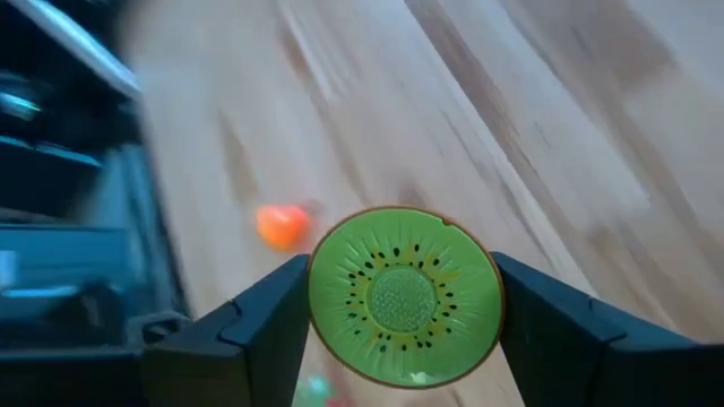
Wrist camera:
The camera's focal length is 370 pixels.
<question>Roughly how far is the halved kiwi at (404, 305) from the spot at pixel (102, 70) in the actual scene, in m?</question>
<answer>The halved kiwi at (404, 305) and the spot at pixel (102, 70) sit about 0.524 metres from each other.</answer>
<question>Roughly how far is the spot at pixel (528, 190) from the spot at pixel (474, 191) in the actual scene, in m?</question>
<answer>The spot at pixel (528, 190) and the spot at pixel (474, 191) sit about 0.029 metres from each other.</answer>
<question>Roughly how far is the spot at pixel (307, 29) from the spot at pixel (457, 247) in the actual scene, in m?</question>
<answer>The spot at pixel (307, 29) and the spot at pixel (457, 247) sit about 0.269 metres from each other.</answer>
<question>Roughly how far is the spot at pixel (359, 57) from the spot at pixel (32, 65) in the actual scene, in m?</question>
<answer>The spot at pixel (359, 57) and the spot at pixel (32, 65) sit about 0.583 metres from each other.</answer>
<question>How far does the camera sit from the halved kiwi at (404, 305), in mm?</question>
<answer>The camera is separated from the halved kiwi at (404, 305) by 92 millimetres.</answer>
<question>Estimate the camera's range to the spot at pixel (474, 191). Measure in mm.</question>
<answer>Seen from the camera, the spot at pixel (474, 191) lies at a depth of 213 millimetres.</answer>
